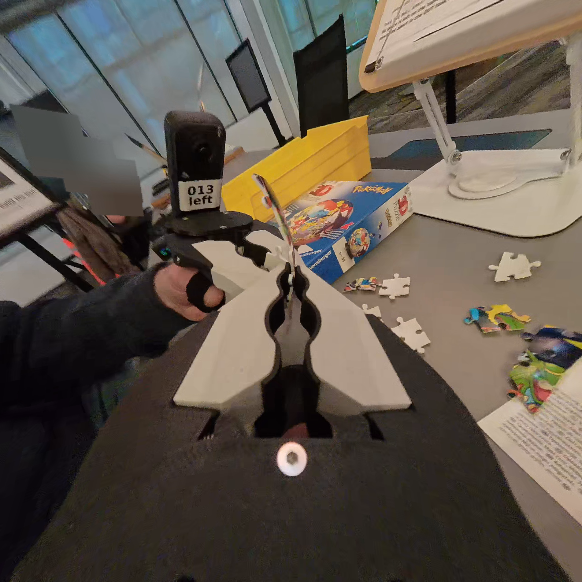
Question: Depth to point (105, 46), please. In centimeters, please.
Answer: Looks like 351.1cm.

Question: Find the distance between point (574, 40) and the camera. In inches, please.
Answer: Estimated at 7.4in.

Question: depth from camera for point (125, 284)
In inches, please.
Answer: 12.3in or so.

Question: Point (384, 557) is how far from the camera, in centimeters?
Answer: Maybe 3.8cm.

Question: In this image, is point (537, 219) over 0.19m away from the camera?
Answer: yep

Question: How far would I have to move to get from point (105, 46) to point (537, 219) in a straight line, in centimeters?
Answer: Approximately 554.9cm.

